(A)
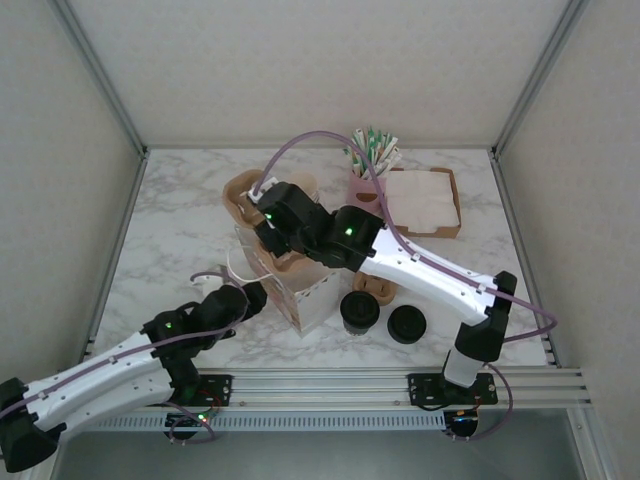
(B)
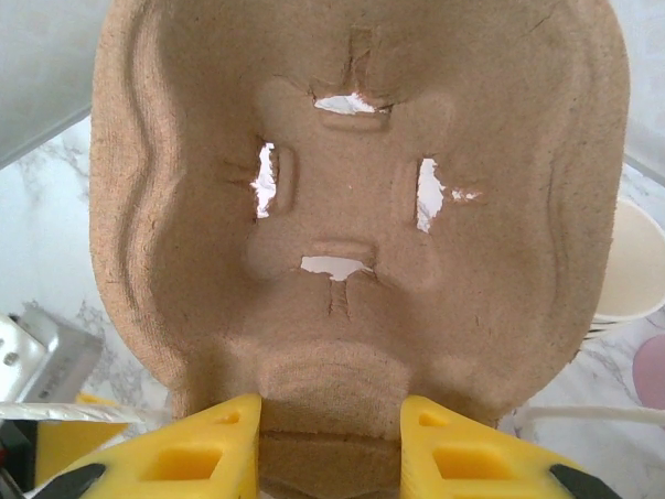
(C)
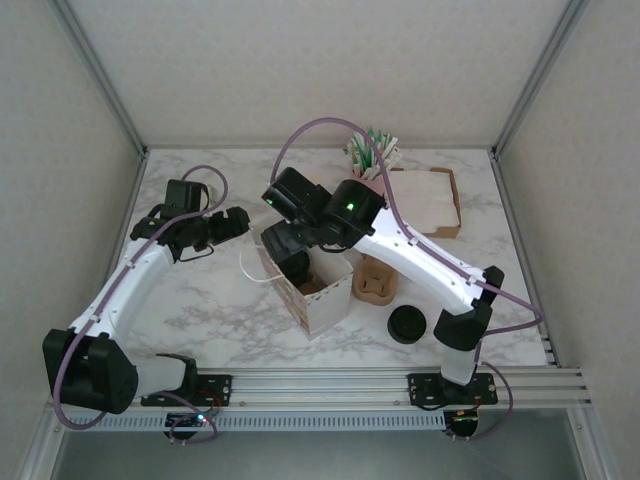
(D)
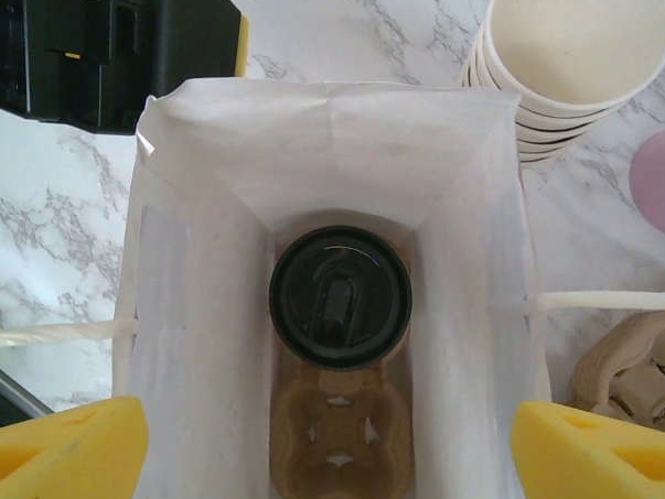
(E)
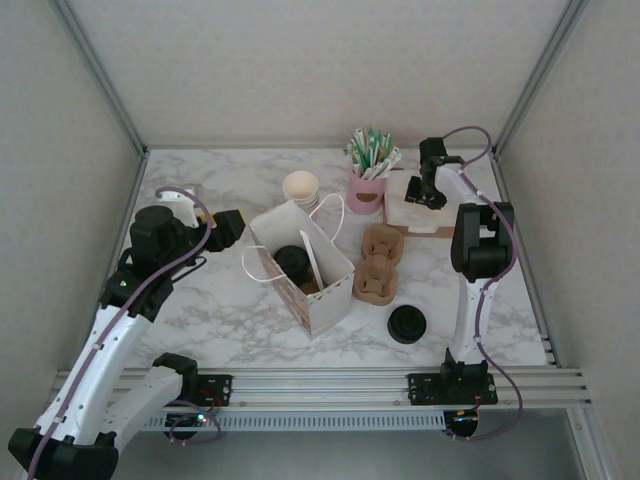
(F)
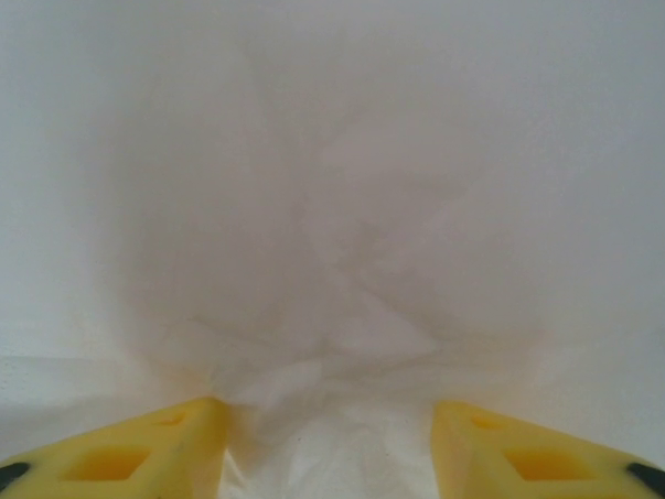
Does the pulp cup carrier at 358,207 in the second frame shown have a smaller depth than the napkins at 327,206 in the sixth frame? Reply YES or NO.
NO.

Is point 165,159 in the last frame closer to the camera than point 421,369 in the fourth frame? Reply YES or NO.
YES.

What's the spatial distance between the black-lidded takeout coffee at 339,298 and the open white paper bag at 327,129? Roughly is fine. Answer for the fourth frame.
120 millimeters.

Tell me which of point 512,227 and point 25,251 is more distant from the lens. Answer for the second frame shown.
Point 25,251.

